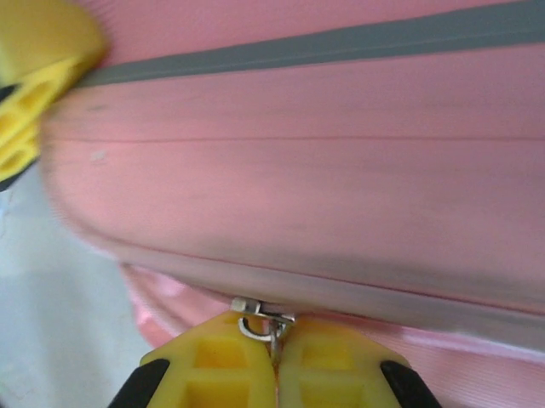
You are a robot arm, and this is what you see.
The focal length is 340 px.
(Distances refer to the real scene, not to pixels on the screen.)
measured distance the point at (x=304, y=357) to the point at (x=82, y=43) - 112 mm
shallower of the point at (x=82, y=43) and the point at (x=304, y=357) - The point at (x=304, y=357)
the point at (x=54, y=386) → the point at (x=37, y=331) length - 55 mm
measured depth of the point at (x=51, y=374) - 307 mm
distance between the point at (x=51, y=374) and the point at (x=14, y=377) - 60 mm
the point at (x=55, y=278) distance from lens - 313 mm
